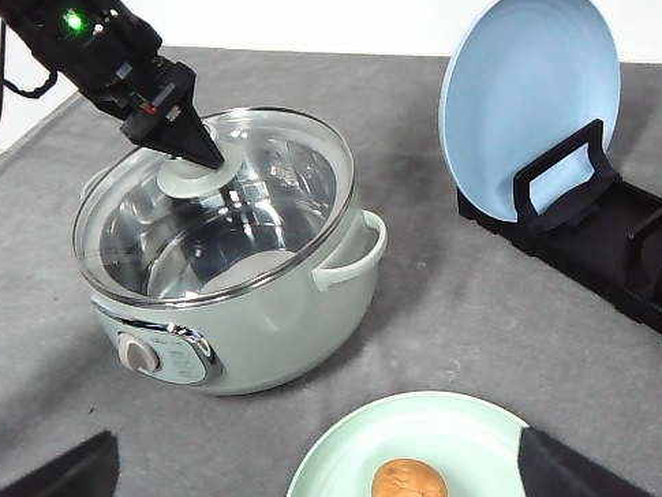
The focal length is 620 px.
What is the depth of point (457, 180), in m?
0.537
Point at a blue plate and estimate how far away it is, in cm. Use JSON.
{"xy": [533, 74], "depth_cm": 55.9}
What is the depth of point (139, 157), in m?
0.569
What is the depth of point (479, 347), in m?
0.518
